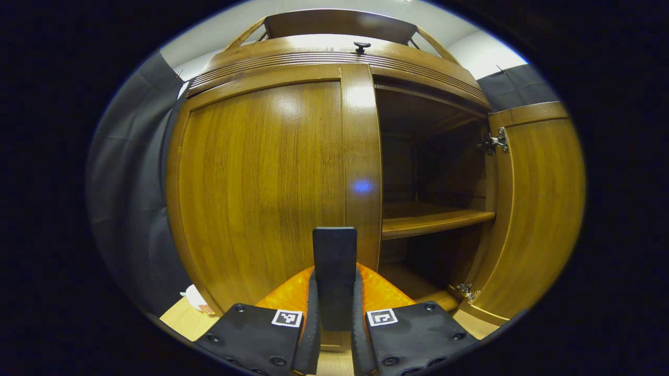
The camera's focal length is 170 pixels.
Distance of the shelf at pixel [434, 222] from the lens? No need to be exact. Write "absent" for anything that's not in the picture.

0.22 meters.

